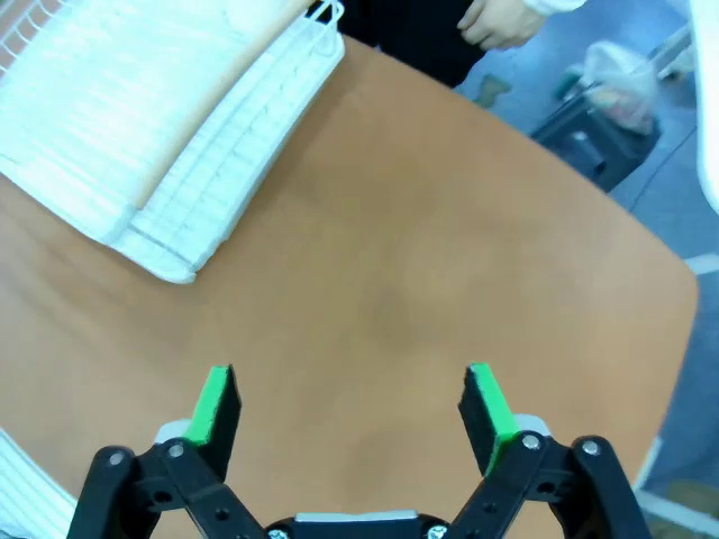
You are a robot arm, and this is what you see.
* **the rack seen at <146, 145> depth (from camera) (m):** 0.360
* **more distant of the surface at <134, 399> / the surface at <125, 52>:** surface at <125, 52>
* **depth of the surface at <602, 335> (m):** 0.367
